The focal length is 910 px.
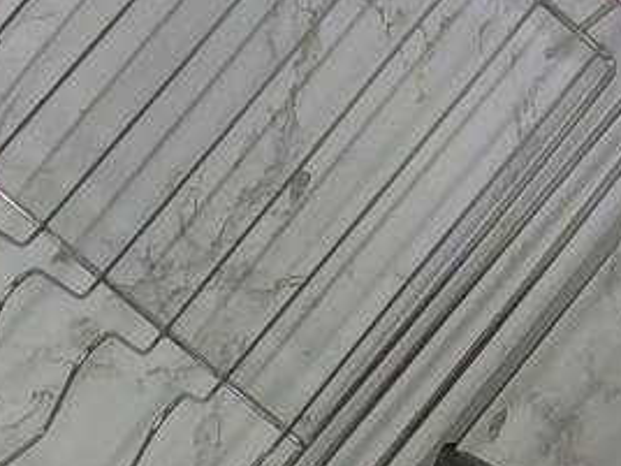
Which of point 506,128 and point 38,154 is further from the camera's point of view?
point 506,128

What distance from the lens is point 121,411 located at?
357 millimetres

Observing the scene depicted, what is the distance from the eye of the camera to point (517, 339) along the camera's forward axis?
38.9cm

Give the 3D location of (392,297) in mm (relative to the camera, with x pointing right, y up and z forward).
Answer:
(33, -27, 381)

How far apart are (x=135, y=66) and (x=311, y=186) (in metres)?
0.087

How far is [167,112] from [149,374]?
10.7 cm

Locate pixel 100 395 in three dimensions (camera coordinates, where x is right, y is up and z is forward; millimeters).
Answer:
(-85, -65, 356)

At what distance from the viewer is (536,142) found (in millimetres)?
400

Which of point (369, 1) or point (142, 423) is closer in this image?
point (142, 423)

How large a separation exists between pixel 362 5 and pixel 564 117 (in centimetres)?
9.6

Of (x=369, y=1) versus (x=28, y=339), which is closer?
(x=28, y=339)

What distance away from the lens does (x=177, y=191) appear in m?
0.367

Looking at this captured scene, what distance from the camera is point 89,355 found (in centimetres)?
35.7

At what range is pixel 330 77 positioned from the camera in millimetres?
388

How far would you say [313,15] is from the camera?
1.277 feet

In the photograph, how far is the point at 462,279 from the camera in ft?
1.273

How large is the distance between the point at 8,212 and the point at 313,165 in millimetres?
126

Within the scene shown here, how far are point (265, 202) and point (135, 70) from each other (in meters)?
0.075

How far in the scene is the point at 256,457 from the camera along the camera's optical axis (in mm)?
364

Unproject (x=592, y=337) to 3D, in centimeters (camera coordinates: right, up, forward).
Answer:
(11.6, -4.5, 39.5)

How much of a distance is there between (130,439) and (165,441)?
0.047 ft
